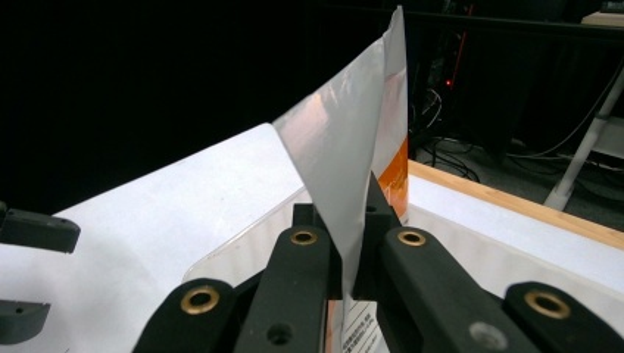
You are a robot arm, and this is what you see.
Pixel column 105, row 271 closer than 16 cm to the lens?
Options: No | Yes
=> No
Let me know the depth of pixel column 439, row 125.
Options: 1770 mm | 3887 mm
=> 1770 mm
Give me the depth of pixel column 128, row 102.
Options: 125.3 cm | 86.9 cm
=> 86.9 cm
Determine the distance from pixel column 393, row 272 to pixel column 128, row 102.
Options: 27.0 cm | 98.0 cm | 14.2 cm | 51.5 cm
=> 98.0 cm
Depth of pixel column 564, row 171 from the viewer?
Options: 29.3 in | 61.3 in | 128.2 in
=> 61.3 in
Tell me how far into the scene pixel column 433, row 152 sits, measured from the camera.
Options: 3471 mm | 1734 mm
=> 1734 mm
